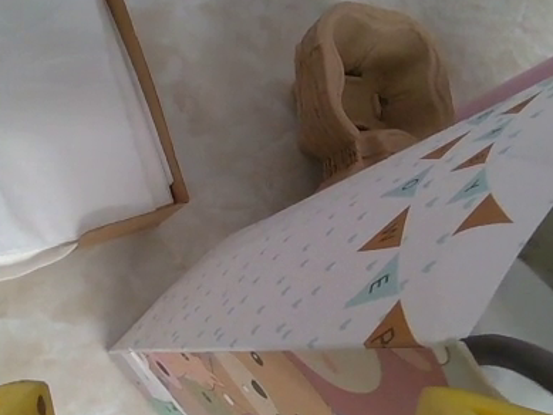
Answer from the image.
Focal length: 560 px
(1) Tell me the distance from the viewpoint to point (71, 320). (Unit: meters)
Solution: about 0.315 meters
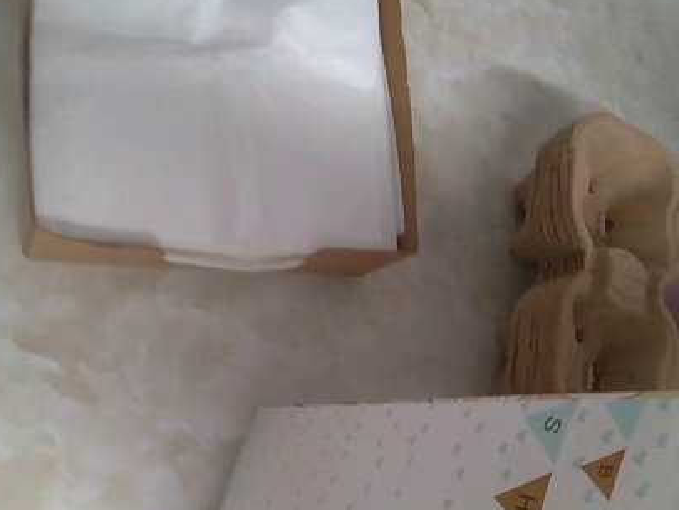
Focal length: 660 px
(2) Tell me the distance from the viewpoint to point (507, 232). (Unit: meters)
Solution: about 0.491 meters
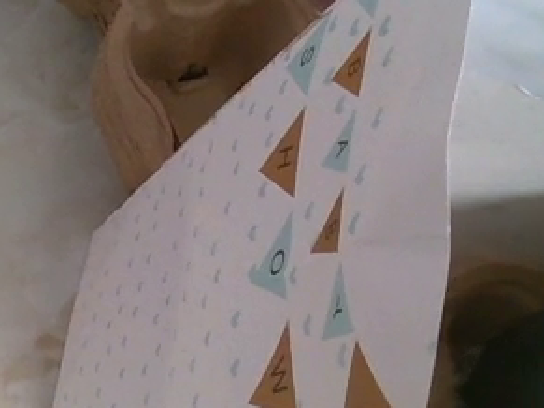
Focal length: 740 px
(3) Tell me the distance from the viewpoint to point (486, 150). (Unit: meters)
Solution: about 0.191 meters
